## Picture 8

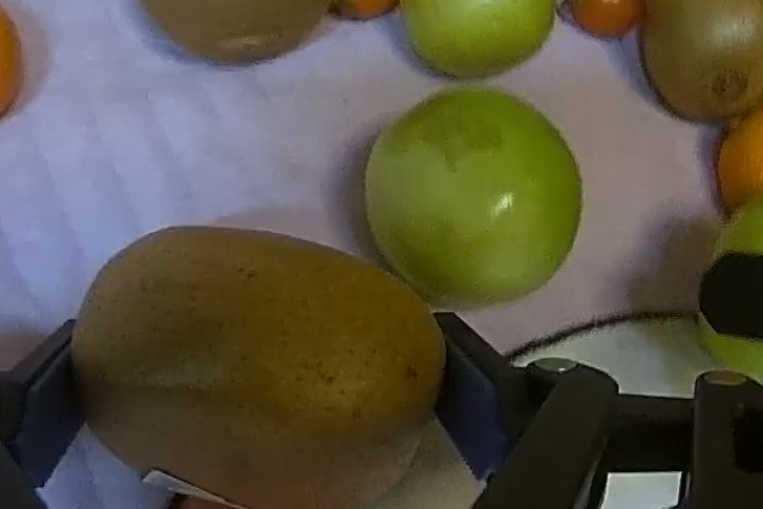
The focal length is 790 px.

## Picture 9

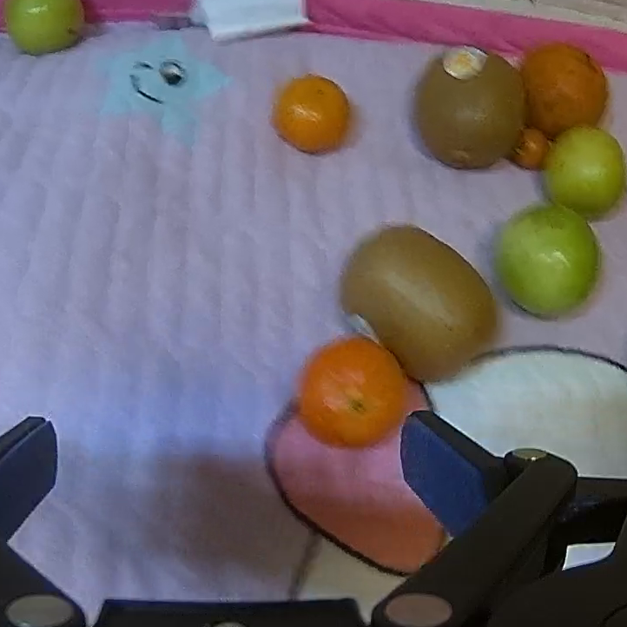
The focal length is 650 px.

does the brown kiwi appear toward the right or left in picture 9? right
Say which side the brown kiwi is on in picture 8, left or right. left
